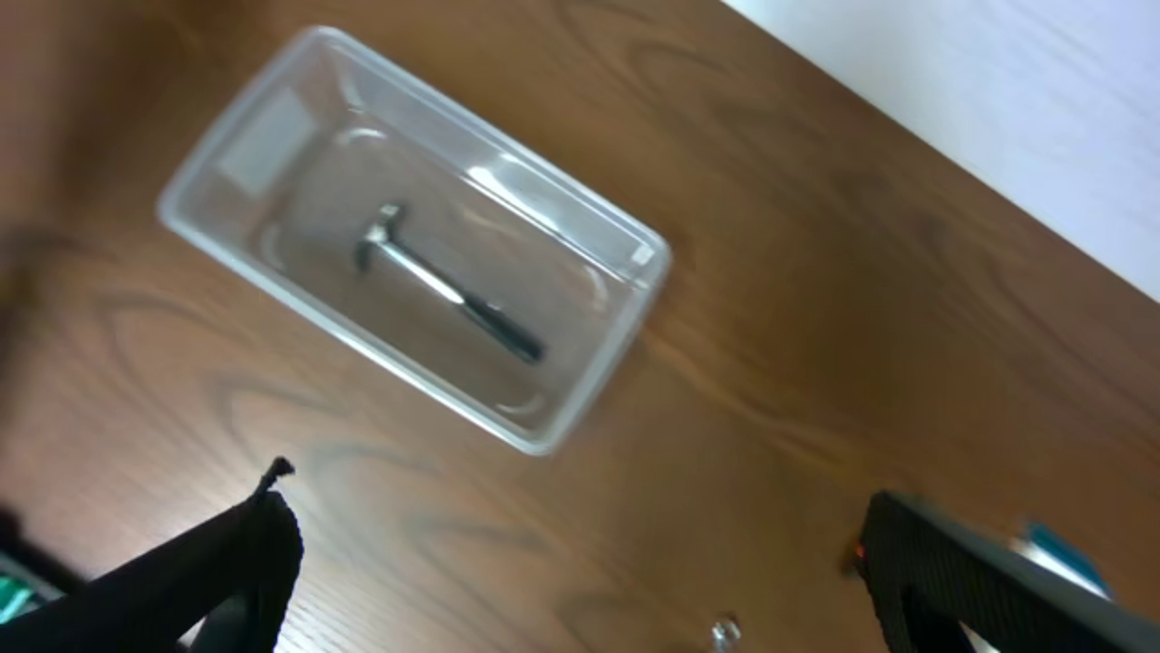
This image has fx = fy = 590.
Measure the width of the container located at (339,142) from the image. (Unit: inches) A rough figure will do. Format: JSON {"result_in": 8}
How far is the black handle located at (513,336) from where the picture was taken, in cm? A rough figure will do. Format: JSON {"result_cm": 51}
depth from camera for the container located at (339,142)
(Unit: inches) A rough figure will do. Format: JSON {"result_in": 20}
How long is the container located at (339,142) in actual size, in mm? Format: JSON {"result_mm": 355}
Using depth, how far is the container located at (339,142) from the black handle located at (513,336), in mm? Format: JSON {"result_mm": 232}
